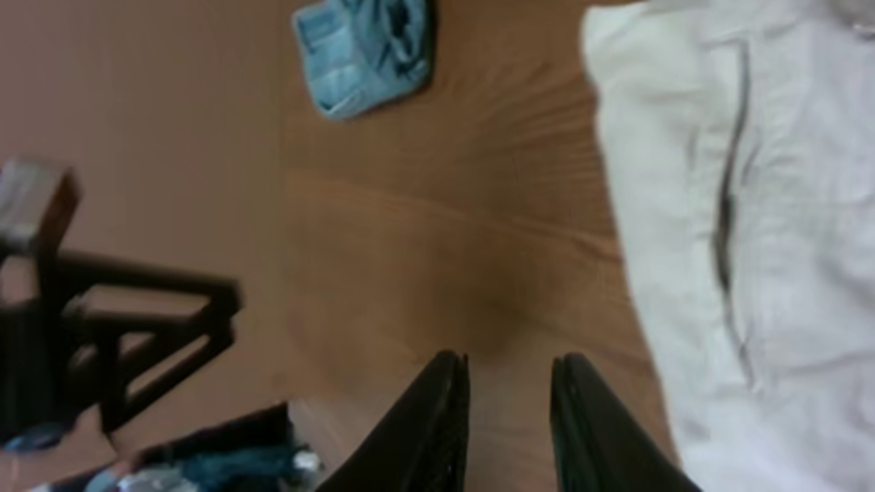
the cloth at pixel (836, 123) lateral offset from jaws ... Right by 129mm.
remaining TCP advance to the cloth at pixel (836, 123) ... 141mm.
